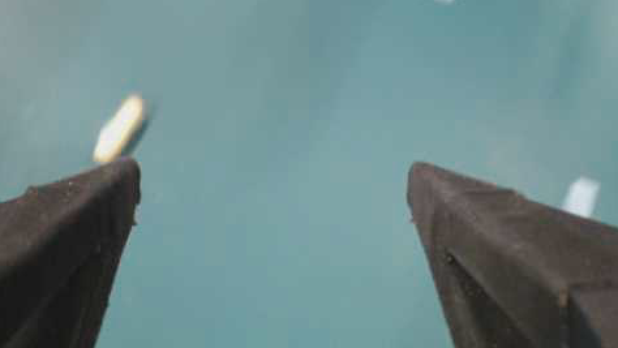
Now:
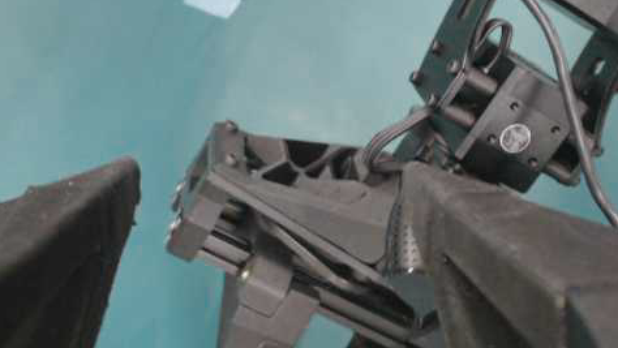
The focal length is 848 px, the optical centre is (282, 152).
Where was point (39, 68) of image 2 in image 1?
[235, 66]
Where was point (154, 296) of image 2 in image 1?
[372, 346]
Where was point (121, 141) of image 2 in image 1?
[330, 154]
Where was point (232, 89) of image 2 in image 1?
[458, 89]
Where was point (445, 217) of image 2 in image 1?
on the gripper
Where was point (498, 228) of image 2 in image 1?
on the gripper
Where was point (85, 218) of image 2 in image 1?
on the gripper
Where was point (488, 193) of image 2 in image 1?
on the gripper
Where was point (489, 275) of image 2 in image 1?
on the gripper
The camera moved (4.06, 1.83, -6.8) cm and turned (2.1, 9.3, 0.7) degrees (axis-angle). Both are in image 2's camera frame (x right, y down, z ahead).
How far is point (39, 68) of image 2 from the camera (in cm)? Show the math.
Match in image 1: (235, 66)
Lens distortion: small
Without the rotation = (235, 66) rotated by (-2.1, -9.3, -0.7) degrees = (94, 97)
Shift in x = 94 − 39 = 55 px
Pixels from centre = 94 − 282 = -188 px
Depth = (focal length × move right − pixels from centre × move ahead) / shift = (848 × 4.06 − (-188) × (-6.8)) / 55 = (3442.88 − 1278.4) / 55 = 2164.48 / 55 = 39.4 cm
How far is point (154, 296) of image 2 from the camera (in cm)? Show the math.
Match in image 1: (372, 346)
Lens distortion: small
Without the rotation = (372, 346) rotated by (-2.1, -9.3, -0.7) degrees = (237, 378)
Shift in x = 237 − 154 = 83 px
Pixels from centre = 237 − 282 = -45 px
Depth = (focal length × move right − pixels from centre × move ahead) / shift = (848 × 4.06 − (-45) × (-6.8)) / 83 = (3442.88 − 306) / 83 = 3136.88 / 83 = 37.8 cm
